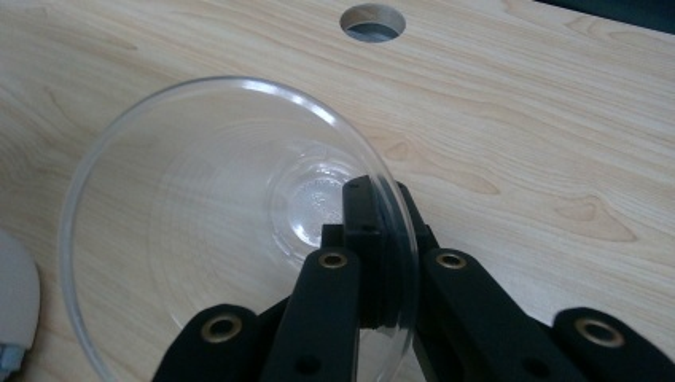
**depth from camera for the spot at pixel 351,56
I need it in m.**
0.243 m

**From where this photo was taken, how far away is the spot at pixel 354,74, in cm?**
23.4 cm

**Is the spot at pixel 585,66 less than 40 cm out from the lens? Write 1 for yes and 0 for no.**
1

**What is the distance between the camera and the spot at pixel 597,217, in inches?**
7.0 in

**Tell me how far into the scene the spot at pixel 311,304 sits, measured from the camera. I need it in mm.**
61 mm

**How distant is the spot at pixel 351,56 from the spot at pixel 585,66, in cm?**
16.2 cm

